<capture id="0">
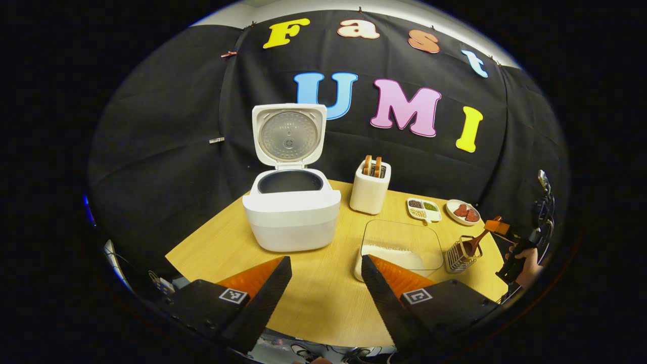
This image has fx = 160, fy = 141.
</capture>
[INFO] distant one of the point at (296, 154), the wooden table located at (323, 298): the point at (296, 154)
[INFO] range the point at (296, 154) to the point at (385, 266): 51.2 centimeters
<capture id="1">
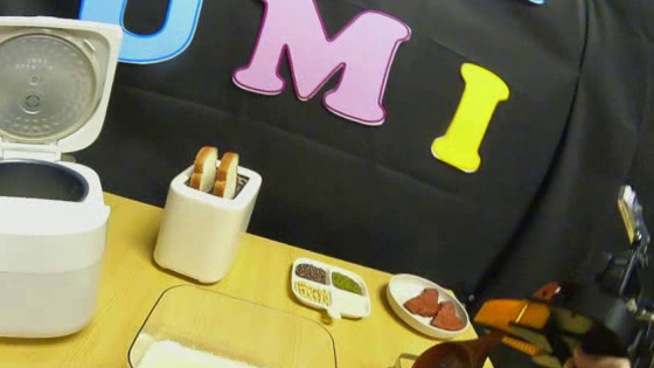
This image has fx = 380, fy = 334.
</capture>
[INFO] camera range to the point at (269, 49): 74.5 centimeters
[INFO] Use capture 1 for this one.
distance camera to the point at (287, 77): 76.7 centimeters
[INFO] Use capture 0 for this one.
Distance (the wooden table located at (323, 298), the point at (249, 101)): 105.7 centimeters
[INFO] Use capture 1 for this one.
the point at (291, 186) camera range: 82.1 centimeters
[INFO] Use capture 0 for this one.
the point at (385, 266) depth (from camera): 11.5 centimeters
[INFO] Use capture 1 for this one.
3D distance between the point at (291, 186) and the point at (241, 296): 33.3 centimeters
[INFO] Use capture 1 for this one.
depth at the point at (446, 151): 85.3 centimeters
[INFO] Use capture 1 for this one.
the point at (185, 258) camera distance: 52.6 centimeters
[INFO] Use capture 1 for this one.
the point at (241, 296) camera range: 55.6 centimeters
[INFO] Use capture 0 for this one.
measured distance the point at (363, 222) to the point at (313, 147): 34.8 centimeters
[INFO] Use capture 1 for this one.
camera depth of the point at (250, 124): 77.5 centimeters
